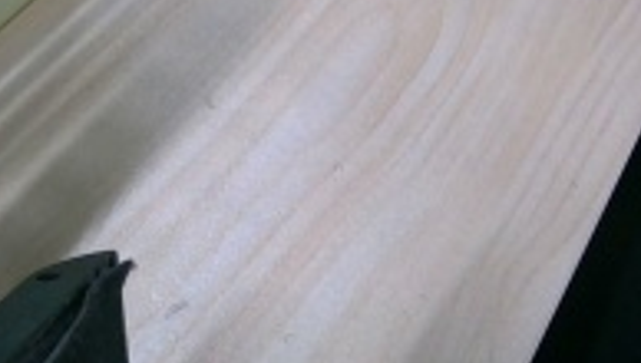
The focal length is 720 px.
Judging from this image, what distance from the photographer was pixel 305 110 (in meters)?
0.153

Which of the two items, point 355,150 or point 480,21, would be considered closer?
point 355,150

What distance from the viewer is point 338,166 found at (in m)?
0.146

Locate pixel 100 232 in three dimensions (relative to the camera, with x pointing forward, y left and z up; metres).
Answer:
(0.132, 0.040, -0.010)

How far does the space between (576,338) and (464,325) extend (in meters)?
0.138

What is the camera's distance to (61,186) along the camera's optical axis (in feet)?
0.445

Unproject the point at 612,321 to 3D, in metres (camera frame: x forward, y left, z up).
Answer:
(0.249, -0.104, -0.050)

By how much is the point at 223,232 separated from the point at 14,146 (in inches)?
1.72

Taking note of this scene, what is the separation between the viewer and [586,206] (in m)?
0.149

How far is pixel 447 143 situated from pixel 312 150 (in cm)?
2.9

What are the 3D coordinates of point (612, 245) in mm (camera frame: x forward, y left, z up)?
(263, -109, -24)

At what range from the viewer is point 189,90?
0.152 m

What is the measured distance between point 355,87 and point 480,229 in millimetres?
42

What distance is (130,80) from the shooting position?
15.1cm

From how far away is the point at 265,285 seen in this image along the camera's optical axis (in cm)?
13.0

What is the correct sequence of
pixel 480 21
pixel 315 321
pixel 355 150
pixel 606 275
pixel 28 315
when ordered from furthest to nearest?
pixel 606 275 > pixel 480 21 > pixel 355 150 > pixel 315 321 > pixel 28 315

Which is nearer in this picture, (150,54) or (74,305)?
(74,305)

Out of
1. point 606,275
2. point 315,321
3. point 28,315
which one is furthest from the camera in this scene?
point 606,275

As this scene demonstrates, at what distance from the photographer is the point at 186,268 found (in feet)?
0.425

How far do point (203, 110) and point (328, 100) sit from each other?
0.027 metres

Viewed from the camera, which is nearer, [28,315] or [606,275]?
[28,315]

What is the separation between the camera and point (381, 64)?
16.3 centimetres

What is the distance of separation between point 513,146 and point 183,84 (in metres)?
0.072
